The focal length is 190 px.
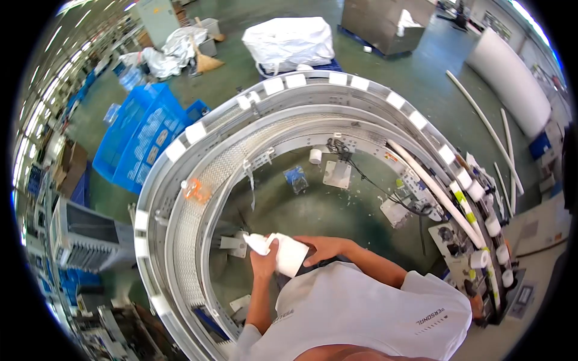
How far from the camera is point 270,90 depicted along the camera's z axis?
43.75 inches

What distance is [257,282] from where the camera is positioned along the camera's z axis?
0.426 m

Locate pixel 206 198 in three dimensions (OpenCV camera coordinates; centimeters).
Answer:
(-46.4, 15.7, 88.6)

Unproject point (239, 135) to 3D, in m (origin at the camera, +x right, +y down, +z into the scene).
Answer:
(-0.314, -0.188, 1.000)

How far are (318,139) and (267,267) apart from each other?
806 mm

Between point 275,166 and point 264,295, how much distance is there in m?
1.530

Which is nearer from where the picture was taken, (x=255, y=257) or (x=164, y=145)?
(x=255, y=257)

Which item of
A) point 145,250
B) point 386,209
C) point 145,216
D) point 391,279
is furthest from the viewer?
point 386,209

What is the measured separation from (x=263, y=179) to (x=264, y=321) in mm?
1507

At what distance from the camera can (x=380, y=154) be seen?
1.049m

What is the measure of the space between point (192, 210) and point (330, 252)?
779 millimetres

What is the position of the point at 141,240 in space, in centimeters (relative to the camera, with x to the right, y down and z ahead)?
(-92.2, 43.3, 76.0)

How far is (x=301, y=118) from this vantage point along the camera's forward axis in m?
1.093

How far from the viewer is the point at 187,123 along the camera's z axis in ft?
4.734

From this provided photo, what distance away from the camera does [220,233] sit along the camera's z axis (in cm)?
128.7

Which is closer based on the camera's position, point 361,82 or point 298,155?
point 361,82

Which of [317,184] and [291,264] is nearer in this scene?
[291,264]

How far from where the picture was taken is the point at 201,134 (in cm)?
99.4

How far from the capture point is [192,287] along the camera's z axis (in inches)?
28.45

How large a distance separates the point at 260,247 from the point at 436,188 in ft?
3.244

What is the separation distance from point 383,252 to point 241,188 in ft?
5.130

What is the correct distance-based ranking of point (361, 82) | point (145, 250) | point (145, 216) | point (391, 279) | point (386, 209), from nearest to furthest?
1. point (391, 279)
2. point (145, 250)
3. point (145, 216)
4. point (361, 82)
5. point (386, 209)

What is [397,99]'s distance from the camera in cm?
105.1
